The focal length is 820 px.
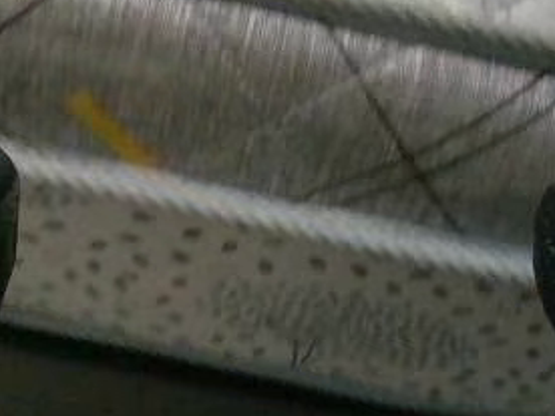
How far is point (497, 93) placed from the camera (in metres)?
0.245

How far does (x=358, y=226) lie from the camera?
27.1 cm

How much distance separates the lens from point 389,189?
10.27 inches

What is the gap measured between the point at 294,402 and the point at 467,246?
17.1 centimetres

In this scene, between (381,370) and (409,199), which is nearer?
(409,199)

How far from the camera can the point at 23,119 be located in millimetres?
254

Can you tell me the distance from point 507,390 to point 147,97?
21.5 centimetres

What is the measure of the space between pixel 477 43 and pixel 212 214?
99 millimetres

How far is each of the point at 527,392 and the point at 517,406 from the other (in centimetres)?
1.8

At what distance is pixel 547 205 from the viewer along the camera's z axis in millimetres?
103

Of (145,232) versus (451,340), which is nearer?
(145,232)

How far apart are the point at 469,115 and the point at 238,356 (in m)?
0.178

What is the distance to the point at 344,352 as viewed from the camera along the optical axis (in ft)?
1.166

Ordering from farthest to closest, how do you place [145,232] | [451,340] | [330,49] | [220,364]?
[220,364] → [451,340] → [145,232] → [330,49]

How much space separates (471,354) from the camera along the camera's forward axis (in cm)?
34.0

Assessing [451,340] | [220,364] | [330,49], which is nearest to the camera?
[330,49]

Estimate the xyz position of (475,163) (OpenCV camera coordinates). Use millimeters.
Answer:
(60, -14, 254)

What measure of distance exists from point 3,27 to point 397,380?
0.233m

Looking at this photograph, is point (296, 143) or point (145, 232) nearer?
point (296, 143)

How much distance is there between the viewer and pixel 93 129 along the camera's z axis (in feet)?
0.836

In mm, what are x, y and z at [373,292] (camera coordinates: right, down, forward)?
(35, 31, 306)

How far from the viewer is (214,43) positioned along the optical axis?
9.40 inches

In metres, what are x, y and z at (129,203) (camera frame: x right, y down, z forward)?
(-0.049, -0.001, 0.271)
